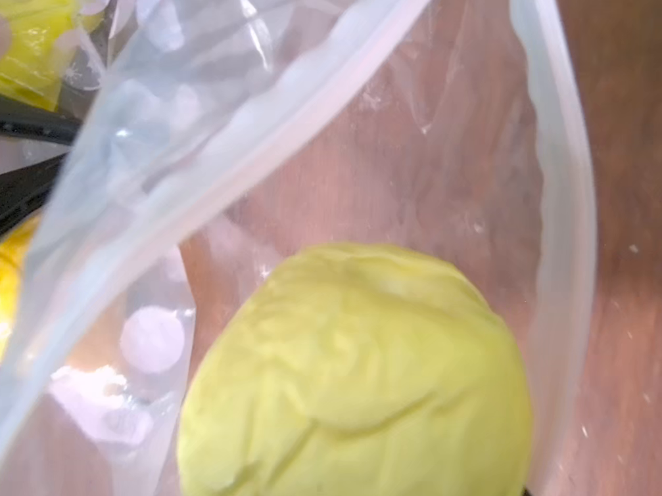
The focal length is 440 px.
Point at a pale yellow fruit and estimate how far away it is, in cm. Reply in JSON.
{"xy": [355, 431], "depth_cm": 6.7}
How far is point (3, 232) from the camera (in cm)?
19.5
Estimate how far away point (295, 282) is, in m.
0.079
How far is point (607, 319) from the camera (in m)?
0.152
